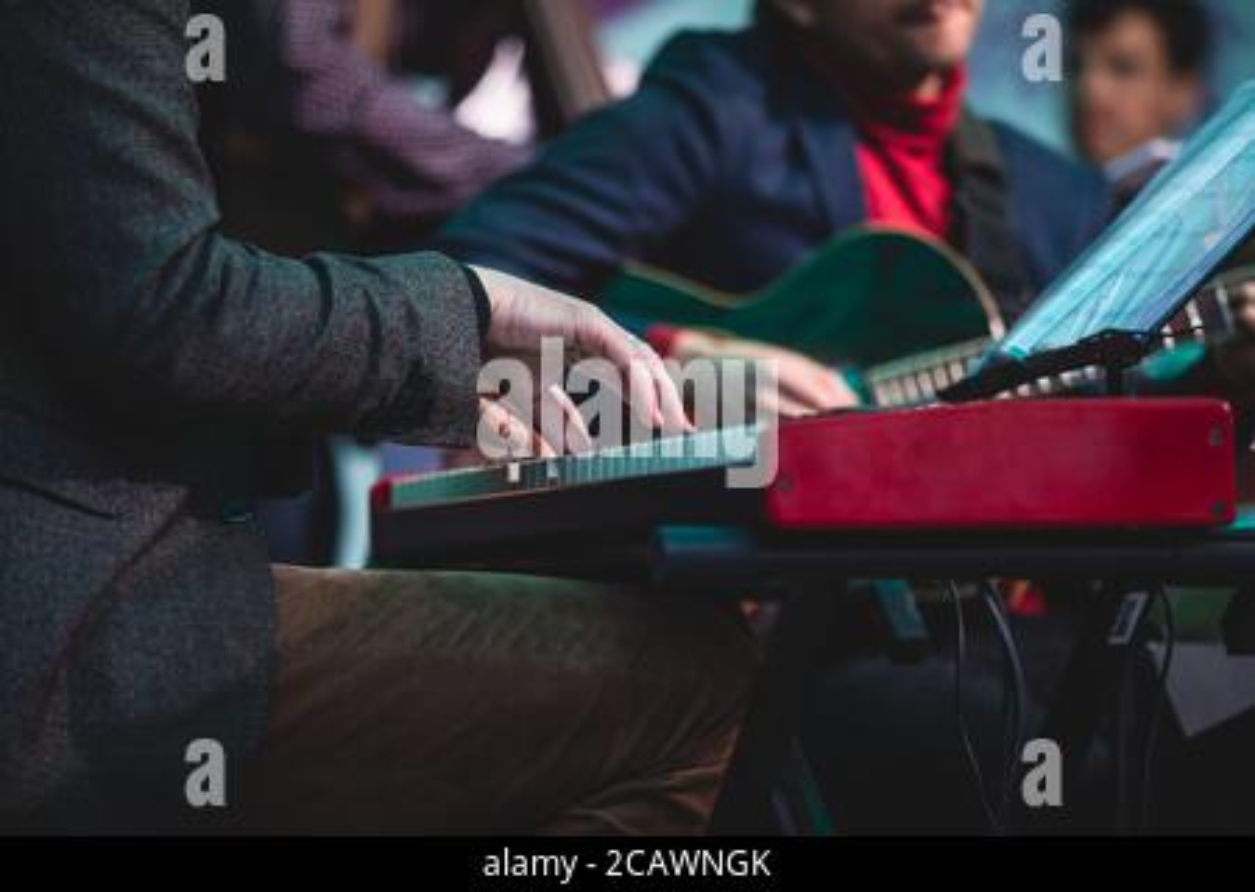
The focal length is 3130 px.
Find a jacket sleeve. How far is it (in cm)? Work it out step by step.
Position in the image: (601, 185)
Opposite edges: (481, 263), (715, 104)
Apparent span = sqrt((715 - 481)**2 + (263 - 104)**2) = 283 px
Real span ~ 30.1 cm
Depth = focal length * real span / apparent span = 3130 * 30.1 / 283 = 332.9 cm
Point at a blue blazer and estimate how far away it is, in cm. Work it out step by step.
Position in the image: (729, 179)
Opposite edges: (444, 229), (1097, 174)
Apparent span = sqrt((1097 - 444)**2 + (229 - 174)**2) = 655 px
Real span ~ 70.1 cm
Depth = focal length * real span / apparent span = 3130 * 70.1 / 655 = 335.0 cm
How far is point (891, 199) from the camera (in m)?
3.400
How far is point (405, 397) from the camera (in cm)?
214.4
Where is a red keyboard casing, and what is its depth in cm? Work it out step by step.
Position in the image: (1008, 466)
Opposite edges: (773, 483), (1231, 455)
Apparent span = sqrt((1231 - 773)**2 + (483 - 455)**2) = 459 px
Real span ~ 29.6 cm
Depth = focal length * real span / apparent span = 3130 * 29.6 / 459 = 201.8 cm
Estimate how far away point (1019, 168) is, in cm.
349.6
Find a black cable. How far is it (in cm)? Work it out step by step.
Position in the image: (960, 712)
Opposite edges: (949, 583), (997, 832)
Apparent span = sqrt((997 - 949)**2 + (832 - 583)**2) = 254 px
Real span ~ 19.5 cm
Depth = focal length * real span / apparent span = 3130 * 19.5 / 254 = 240.3 cm
